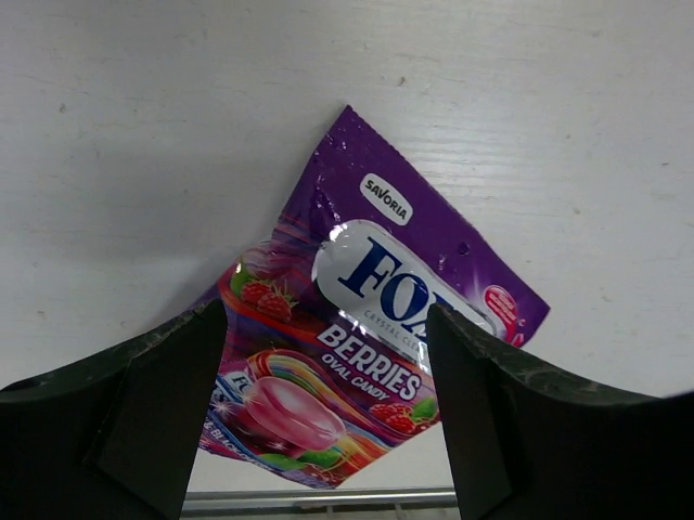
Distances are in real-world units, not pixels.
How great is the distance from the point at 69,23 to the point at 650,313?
272 millimetres

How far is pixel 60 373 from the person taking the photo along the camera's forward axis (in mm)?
83

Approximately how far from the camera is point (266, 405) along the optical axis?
0.590 feet

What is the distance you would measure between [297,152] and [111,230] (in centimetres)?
7.9

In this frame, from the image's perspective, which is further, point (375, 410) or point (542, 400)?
point (375, 410)

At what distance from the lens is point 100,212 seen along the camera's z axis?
16.0 centimetres

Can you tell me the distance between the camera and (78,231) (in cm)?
16.3

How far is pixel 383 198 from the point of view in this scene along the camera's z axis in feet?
0.50

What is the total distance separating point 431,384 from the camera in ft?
0.60

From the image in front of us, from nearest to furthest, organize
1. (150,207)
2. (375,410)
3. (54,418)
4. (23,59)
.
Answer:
(54,418) → (23,59) → (150,207) → (375,410)

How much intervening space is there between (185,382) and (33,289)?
0.11m

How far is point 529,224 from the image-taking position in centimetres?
18.0

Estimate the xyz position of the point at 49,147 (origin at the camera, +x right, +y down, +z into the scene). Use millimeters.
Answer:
(-101, -41, 147)

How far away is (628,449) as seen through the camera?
49mm

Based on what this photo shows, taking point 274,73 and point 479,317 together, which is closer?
point 274,73

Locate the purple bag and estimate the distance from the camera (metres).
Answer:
[380,314], 0.161 metres

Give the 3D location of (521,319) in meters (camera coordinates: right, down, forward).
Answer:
(0.082, 0.025, 0.192)

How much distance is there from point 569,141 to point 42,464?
183mm
